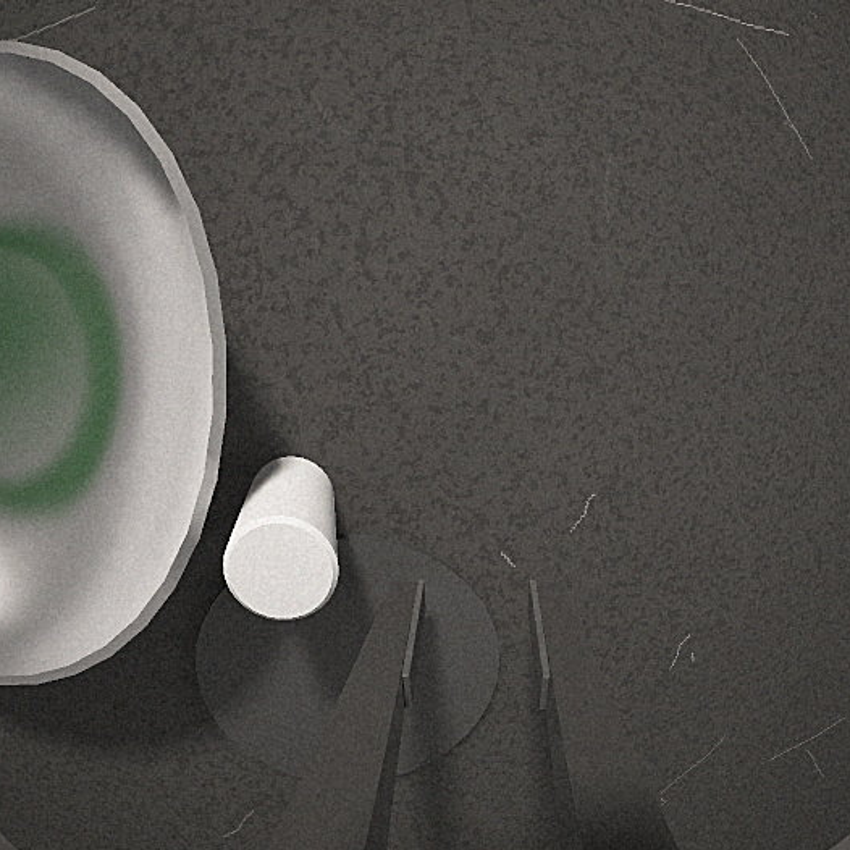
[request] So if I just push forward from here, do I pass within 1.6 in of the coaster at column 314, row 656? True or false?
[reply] False
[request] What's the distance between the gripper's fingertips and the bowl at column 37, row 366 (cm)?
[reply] 14 cm
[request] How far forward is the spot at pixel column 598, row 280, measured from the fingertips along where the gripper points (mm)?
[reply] 40 mm
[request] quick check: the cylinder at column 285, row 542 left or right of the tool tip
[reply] Left
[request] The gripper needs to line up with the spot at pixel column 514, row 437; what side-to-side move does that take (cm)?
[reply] Right 1 cm
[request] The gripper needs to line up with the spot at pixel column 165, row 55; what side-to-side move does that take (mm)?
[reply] Left 88 mm
